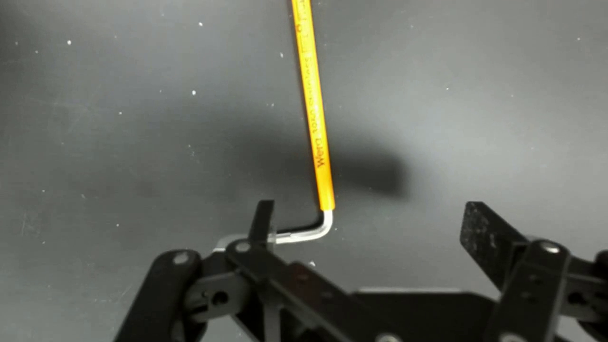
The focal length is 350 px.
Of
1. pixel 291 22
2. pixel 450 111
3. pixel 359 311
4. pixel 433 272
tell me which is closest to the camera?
pixel 359 311

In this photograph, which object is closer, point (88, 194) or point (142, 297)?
point (142, 297)

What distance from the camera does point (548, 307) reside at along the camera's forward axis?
0.081 m

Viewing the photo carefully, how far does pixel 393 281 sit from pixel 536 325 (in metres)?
0.147

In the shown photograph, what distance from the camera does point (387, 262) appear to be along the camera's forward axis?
0.211 meters

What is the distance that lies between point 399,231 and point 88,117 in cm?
17.4

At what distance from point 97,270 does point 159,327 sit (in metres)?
0.140

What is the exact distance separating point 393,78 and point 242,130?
0.081m

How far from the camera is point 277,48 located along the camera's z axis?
0.542 feet

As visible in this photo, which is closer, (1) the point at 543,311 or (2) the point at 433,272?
(1) the point at 543,311

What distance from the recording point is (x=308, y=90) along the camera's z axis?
16.9 cm

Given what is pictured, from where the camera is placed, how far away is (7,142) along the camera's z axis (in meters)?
0.167

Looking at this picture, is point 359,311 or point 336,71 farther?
point 336,71

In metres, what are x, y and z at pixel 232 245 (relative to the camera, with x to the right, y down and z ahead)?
(-0.024, 0.024, 0.115)

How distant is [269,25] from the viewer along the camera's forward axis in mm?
162

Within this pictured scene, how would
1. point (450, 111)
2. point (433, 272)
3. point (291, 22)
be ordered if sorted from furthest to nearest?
point (433, 272), point (450, 111), point (291, 22)

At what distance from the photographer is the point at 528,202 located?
207mm

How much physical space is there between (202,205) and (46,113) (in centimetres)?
8.4

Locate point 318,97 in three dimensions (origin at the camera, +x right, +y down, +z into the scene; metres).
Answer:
(0.006, -0.037, 0.171)

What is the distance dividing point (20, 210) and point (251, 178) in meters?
0.118

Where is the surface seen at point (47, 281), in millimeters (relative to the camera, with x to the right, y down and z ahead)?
(-142, 60, 192)

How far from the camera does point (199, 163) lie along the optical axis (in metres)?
0.179

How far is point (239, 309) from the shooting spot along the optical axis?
0.380 feet
